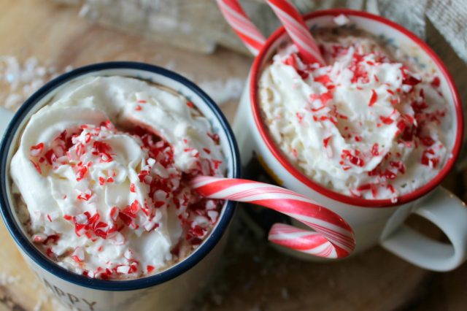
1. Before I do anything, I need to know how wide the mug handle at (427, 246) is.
That'd be about 1.3 inches.
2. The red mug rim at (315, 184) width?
That'd be about 3.4 inches.
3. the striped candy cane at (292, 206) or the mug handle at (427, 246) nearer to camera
The striped candy cane, by the look of it.
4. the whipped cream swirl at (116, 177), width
2.9 inches
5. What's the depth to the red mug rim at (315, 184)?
12.4 inches or so.
